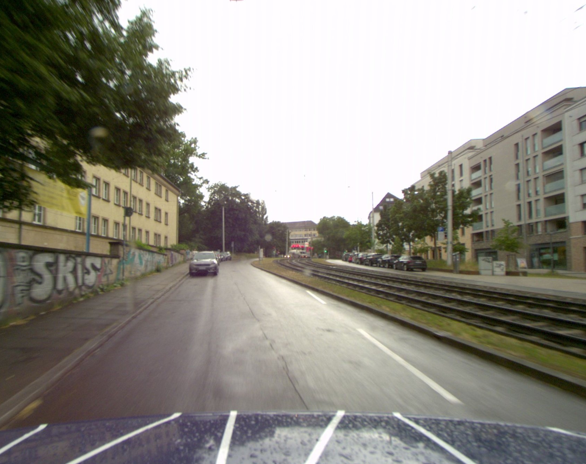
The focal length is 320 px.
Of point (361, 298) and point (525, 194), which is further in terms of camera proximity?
point (525, 194)

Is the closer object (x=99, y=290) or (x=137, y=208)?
(x=99, y=290)

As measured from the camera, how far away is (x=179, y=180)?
58368 millimetres

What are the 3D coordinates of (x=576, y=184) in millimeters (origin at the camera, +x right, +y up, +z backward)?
(30676, 5075, -42702)

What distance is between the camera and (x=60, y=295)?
669cm

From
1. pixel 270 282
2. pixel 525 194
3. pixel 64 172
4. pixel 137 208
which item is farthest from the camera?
pixel 525 194

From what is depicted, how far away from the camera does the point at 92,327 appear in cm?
583

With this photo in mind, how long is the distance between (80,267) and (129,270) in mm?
5041

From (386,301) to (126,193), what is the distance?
3358 centimetres

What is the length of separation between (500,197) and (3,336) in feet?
203

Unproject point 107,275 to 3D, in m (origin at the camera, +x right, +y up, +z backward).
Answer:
(-6.62, -1.50, -10.15)

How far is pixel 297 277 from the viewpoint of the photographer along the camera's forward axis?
57.3 ft

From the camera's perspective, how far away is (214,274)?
63.7 ft

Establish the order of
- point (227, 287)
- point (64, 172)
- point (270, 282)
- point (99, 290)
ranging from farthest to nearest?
1. point (270, 282)
2. point (227, 287)
3. point (99, 290)
4. point (64, 172)

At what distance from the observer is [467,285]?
16.7 metres

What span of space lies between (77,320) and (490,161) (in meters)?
63.5

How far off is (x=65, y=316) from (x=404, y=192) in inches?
1578

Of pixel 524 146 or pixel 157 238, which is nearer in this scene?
pixel 157 238

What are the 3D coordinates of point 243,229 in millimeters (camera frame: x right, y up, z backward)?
(-12455, 480, -74275)

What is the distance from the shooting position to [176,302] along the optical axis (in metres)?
9.91

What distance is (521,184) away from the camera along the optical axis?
169 ft

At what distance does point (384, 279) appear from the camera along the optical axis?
18508 mm

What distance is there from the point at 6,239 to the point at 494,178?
6359cm
